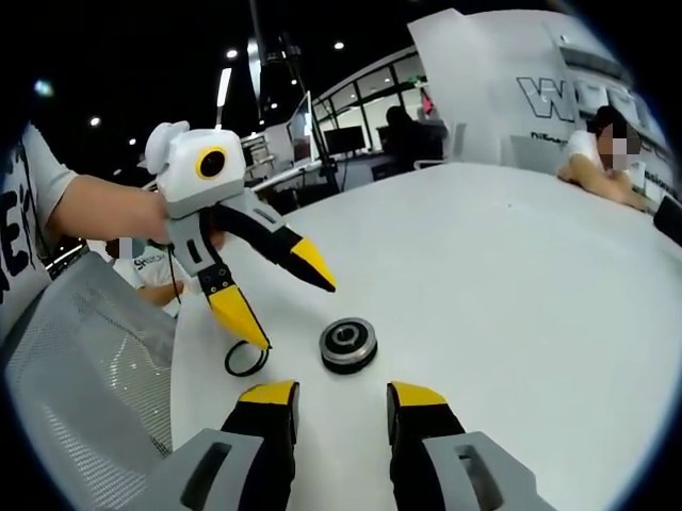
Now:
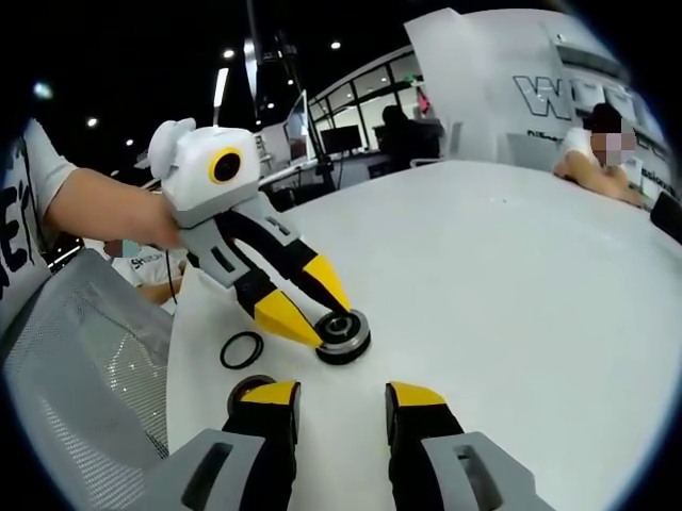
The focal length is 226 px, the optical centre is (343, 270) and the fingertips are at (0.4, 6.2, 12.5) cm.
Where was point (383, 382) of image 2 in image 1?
[385, 383]
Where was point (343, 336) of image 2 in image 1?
[350, 347]
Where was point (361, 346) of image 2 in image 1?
[368, 356]
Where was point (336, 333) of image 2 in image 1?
[343, 343]
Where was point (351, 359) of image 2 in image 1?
[358, 369]
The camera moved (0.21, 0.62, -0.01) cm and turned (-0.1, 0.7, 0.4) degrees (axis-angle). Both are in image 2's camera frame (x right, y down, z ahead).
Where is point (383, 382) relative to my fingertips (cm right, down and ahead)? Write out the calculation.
In image 1: (385, 383)
Lens distortion: small
With the camera's turn undone = (385, 383) rotated by (0.1, -0.7, -0.4) degrees = (383, 382)
Shift in x = 383 − 383 = 0 px, too small to triangulate
Depth by eye ≈ 13.2 cm
Right of the camera ≈ 2.6 cm
Down from the camera ≈ 7.3 cm
From the fingertips = (right, down, depth) − fingertips = (2.6, 7.3, 13.2) − (0.4, 6.2, 12.5) = (2.2, 1.1, 0.7) cm
Would closing now pinch that exact spot? maybe
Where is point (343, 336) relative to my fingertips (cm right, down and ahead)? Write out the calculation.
In image 1: (350, 347)
Lens distortion: small
With the camera's turn undone = (350, 347) rotated by (0.1, -0.7, -0.4) degrees = (348, 346)
Shift in y = 346 − 336 = 10 px
Pixels from centre = 346 − 270 = 76 px
Depth = (focal length × move down − pixels from centre × move ahead) ÷ shift = (226 × 0.62 − 76 × (-0.01)) ÷ 10 = (140.12 − (-0.76)) ÷ 10 = 140.88 ÷ 10 = 14.1 cm
Right of the camera ≈ 0.0 cm
Down from the camera ≈ 4.3 cm
From the fingertips = (right, down, depth) − fingertips = (0.0, 4.3, 14.1) − (0.4, 6.2, 12.5) = (-0.4, -1.9, 1.6) cm
Would closing now pinch that exact spot? no
